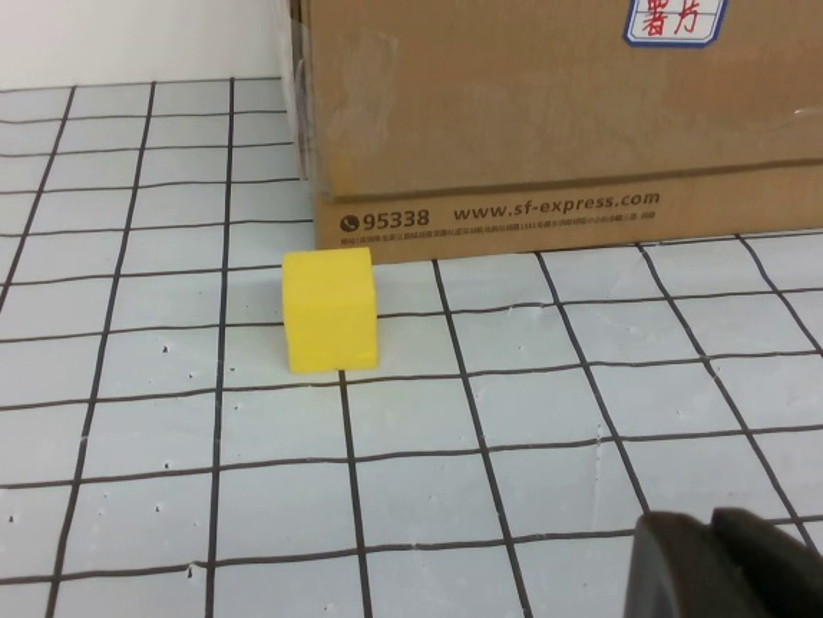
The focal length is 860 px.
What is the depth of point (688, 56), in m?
0.342
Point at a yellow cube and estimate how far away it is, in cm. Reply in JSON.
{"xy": [327, 290], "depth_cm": 33.1}
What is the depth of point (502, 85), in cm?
34.0
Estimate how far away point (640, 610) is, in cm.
10.9
